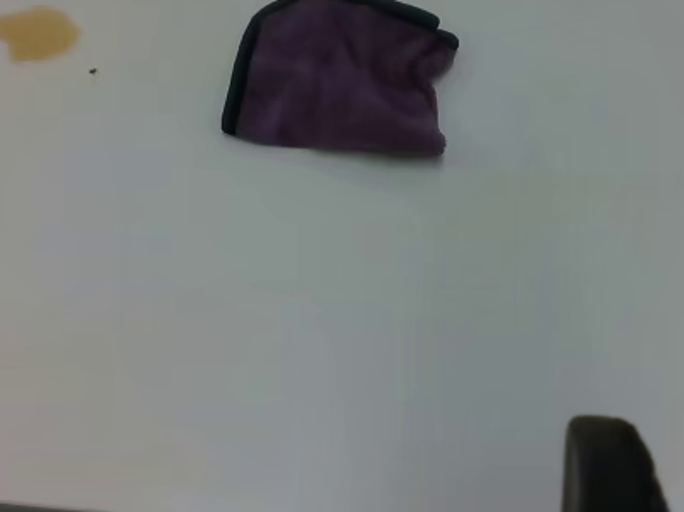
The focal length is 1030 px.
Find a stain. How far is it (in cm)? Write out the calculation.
Location: (40, 33)
Endpoints: (5, 42), (76, 24)
Size in the image = sqrt((76 - 5)^2 + (42 - 24)^2) = 73 px
Real size: about 4.0 cm
Depth = focal length * real size / size in the image = 1030 * 4.0 / 73 = 56.4 cm
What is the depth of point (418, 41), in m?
0.587
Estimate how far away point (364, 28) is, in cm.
59.1
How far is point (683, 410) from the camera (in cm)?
49.7
